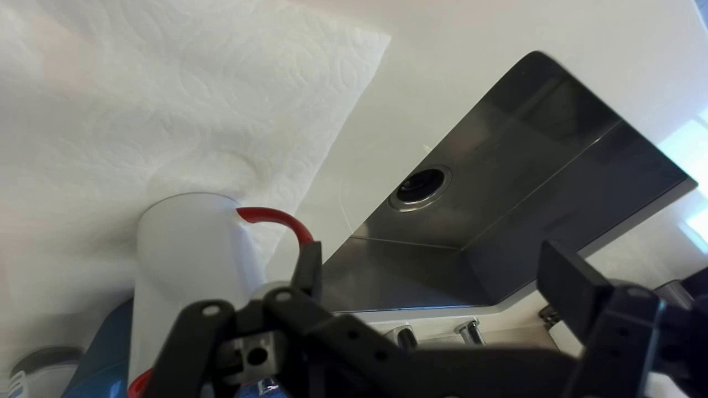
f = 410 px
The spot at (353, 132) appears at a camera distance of 27.2 cm.
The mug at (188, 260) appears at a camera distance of 22.7 cm.
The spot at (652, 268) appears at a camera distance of 106.1 cm.
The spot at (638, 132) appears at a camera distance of 41.5 cm.
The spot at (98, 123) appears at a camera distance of 20.4 cm.
